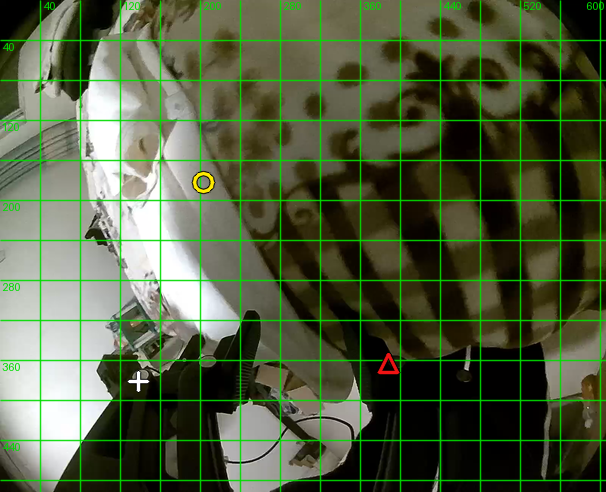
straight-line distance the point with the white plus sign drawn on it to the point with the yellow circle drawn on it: 5.2 inches
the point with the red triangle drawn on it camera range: 3.2 inches
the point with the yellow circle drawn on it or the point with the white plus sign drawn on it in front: the point with the white plus sign drawn on it
